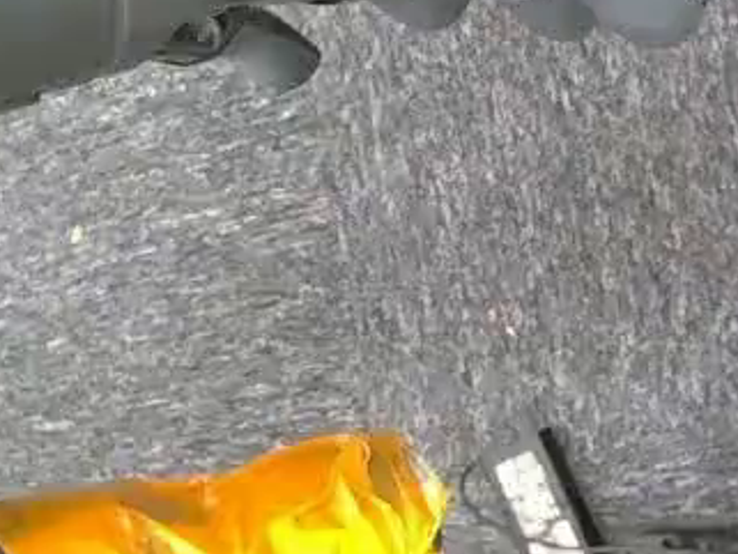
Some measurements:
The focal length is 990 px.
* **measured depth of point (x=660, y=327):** 27 inches.
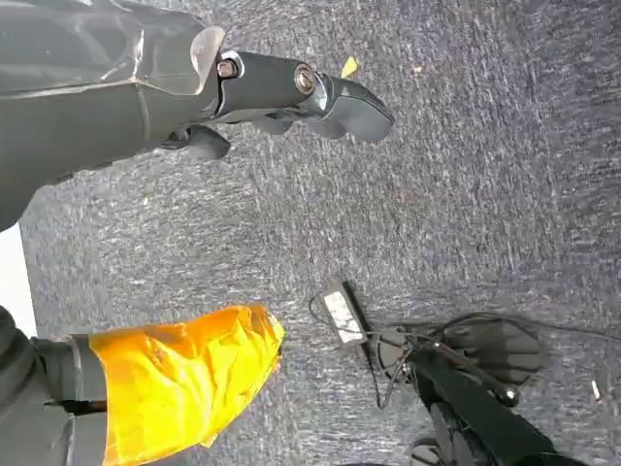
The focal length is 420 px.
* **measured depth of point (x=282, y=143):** 30 inches.
